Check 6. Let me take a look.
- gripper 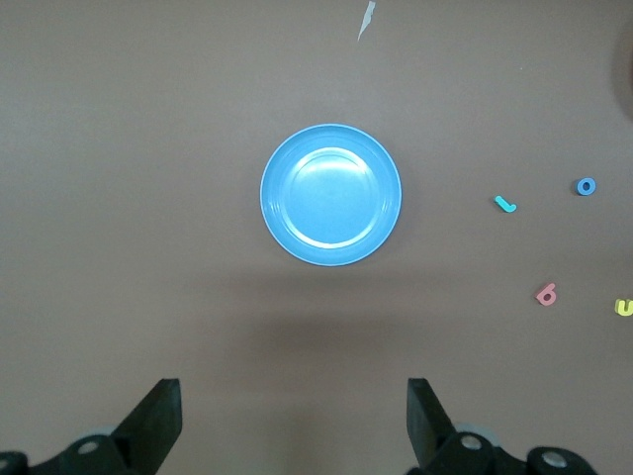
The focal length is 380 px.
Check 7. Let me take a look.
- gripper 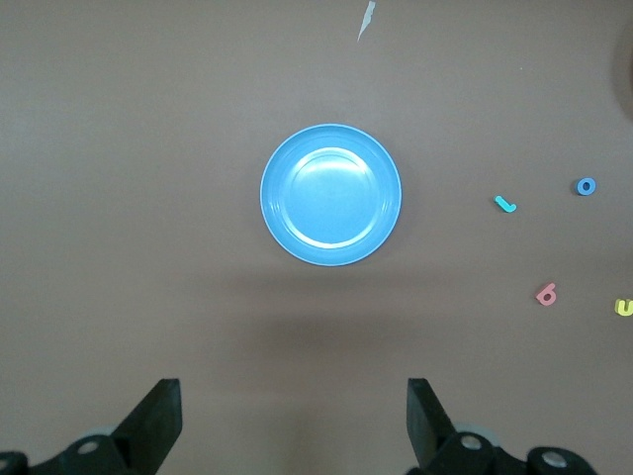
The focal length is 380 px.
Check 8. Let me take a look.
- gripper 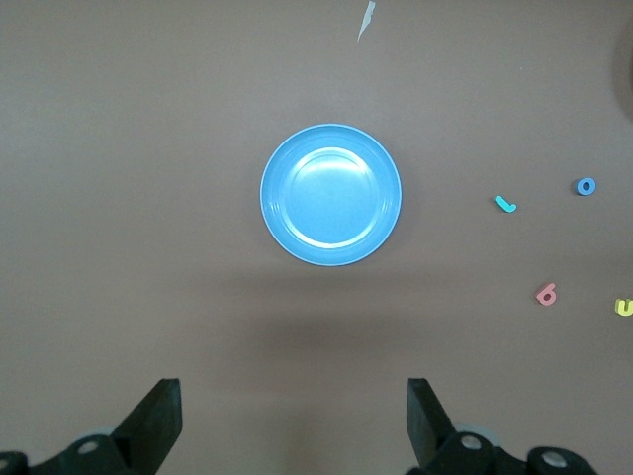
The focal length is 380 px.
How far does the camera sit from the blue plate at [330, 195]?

55.3 centimeters or so.

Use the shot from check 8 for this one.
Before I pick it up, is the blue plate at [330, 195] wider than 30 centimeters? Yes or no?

no

